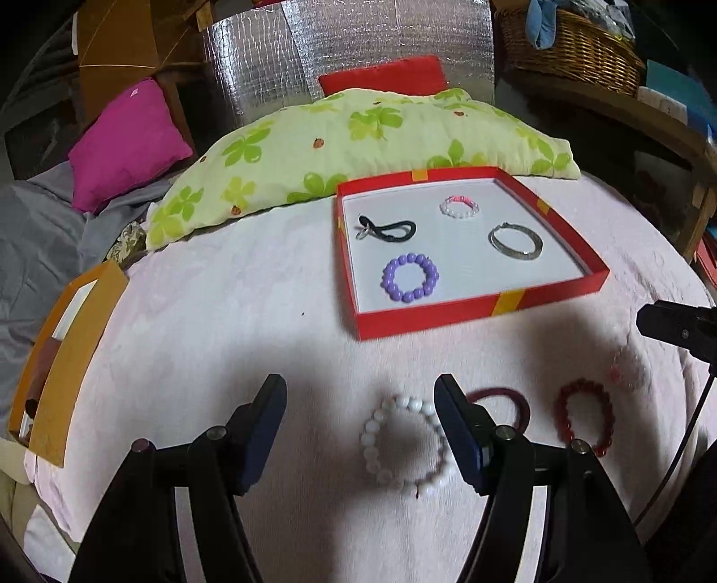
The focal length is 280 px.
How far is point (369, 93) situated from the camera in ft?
1.709

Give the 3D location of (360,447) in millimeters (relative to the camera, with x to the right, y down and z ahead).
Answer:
(2, 92, 165)

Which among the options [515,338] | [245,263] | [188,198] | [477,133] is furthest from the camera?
[188,198]

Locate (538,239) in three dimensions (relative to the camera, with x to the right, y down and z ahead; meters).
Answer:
(0.211, -0.080, 0.264)

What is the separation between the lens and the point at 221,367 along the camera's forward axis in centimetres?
22.1

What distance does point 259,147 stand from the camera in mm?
389

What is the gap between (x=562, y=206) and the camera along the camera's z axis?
33.3cm

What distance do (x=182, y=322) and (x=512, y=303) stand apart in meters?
0.336

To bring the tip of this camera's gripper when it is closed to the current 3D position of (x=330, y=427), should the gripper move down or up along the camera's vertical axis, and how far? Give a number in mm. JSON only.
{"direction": "down", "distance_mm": 48}

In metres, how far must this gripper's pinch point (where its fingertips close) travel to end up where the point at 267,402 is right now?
0.049

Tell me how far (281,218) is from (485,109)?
0.517 metres

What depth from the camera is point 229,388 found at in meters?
0.206

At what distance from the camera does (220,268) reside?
328 mm

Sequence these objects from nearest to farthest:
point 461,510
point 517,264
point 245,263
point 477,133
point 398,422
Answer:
point 461,510 < point 398,422 < point 517,264 < point 245,263 < point 477,133

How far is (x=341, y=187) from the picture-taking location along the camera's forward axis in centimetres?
38.1

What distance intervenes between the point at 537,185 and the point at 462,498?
49.8 centimetres

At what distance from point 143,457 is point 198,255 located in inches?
14.98

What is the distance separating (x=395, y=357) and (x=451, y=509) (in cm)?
12.0

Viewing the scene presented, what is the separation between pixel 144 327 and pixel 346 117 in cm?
45.2

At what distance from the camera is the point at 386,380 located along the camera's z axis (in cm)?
19.6

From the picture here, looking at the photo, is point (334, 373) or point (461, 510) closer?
point (461, 510)

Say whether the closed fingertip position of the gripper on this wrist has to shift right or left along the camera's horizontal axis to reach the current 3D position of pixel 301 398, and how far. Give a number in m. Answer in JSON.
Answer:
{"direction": "left", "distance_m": 0.042}

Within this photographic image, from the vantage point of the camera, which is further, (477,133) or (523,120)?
(523,120)

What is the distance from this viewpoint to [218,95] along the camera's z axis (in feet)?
2.222

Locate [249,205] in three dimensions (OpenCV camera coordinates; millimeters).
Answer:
(-179, -169, 408)

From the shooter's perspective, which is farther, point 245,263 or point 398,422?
point 245,263

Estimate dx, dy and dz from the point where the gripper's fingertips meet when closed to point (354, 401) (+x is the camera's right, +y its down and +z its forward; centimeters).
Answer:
(-0.2, 3.2, 5.8)
